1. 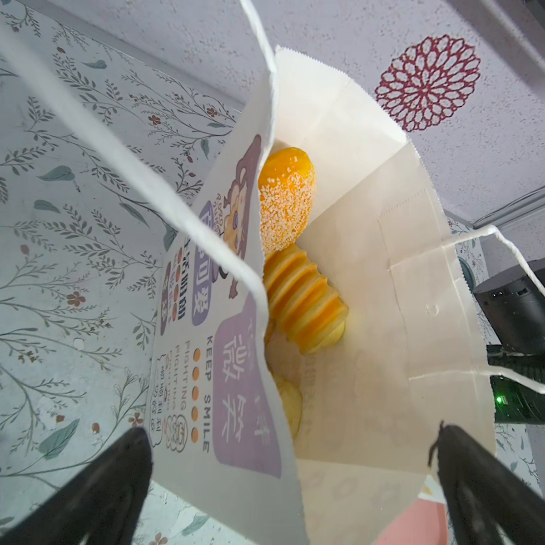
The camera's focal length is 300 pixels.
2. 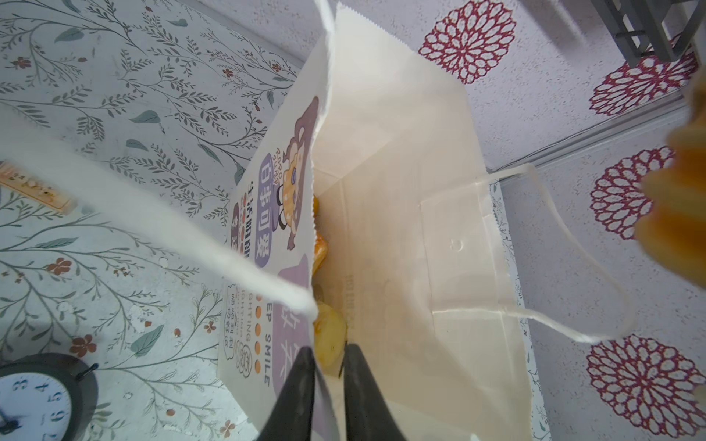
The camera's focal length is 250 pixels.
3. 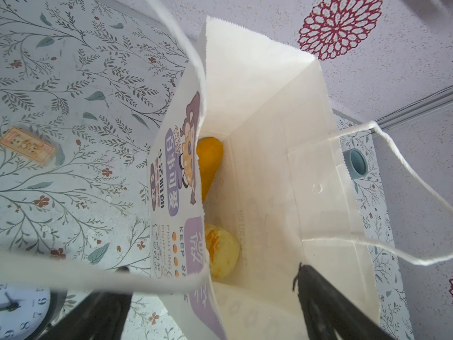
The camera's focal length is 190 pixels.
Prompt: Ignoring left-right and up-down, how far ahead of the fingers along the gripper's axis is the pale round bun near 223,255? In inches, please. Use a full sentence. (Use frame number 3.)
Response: The axial distance from the jaws to the pale round bun near 223,255 is 4.4 in.

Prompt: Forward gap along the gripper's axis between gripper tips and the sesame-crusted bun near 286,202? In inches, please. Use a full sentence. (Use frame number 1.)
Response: The approach-axis offset between the TCP and the sesame-crusted bun near 286,202 is 6.0 in.

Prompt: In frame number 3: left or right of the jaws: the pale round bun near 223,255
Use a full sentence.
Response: To reach the pale round bun near 223,255, the hand has to go right.

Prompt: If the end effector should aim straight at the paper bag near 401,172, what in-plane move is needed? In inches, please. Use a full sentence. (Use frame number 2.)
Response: Before approaching the paper bag near 401,172, the arm must first move 2.6 in right and 0.9 in up.

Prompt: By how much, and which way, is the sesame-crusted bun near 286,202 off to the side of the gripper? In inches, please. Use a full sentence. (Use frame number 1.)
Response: Compared with the fingertips, the sesame-crusted bun near 286,202 sits off to the side by 0.2 in left.

